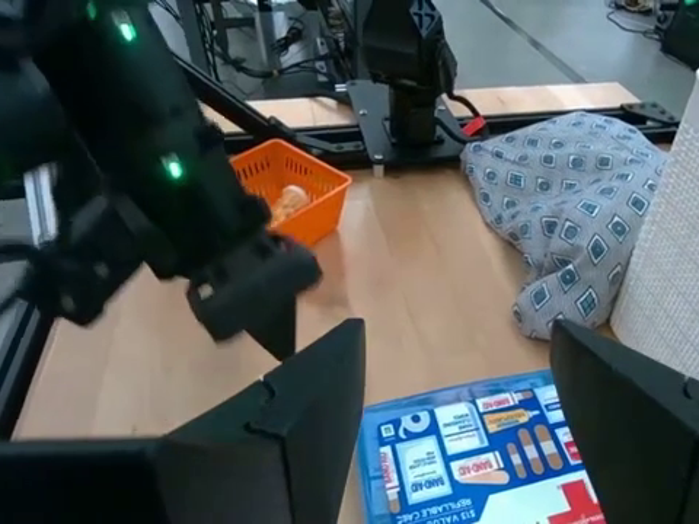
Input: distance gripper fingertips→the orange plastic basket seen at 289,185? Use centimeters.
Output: 42.8
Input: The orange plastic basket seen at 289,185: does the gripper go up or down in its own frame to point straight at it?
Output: down
